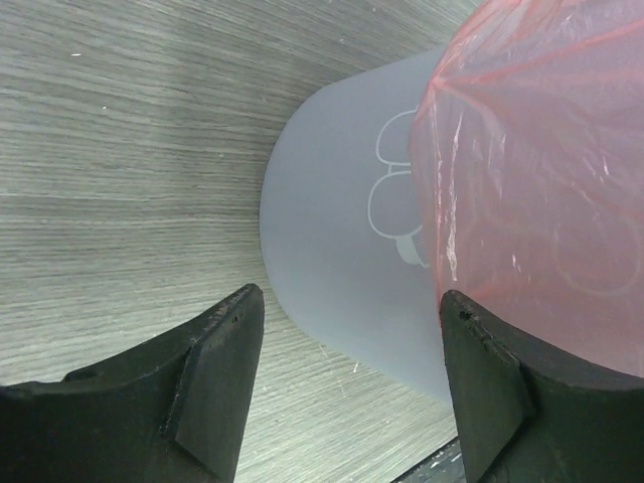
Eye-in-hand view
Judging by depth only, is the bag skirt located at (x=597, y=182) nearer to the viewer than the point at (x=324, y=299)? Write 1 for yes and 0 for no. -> 1
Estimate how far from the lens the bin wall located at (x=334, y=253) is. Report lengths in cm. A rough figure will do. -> The camera is 21 cm from the bin wall located at (x=334, y=253).
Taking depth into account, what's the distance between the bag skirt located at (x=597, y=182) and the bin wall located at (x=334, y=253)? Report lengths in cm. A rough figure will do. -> Close to 11 cm.
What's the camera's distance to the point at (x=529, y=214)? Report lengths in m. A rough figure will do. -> Estimated at 0.15 m.
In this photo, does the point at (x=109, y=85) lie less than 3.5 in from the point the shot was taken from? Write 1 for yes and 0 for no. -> 0
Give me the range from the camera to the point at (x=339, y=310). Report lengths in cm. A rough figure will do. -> The depth is 22 cm.
